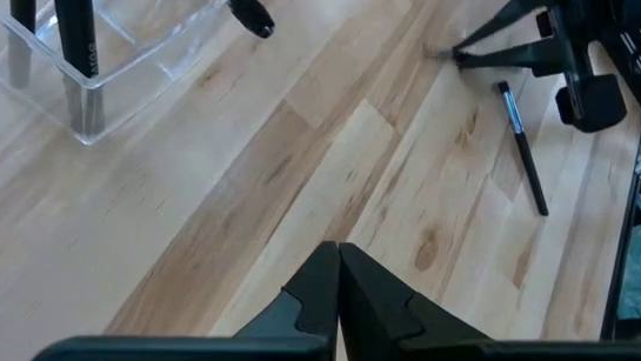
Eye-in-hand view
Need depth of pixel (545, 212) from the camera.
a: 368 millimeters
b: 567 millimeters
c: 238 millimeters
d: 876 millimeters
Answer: a
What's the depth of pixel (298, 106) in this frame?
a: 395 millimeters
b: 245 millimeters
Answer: b
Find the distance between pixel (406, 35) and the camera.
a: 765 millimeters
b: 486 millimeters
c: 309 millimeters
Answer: c
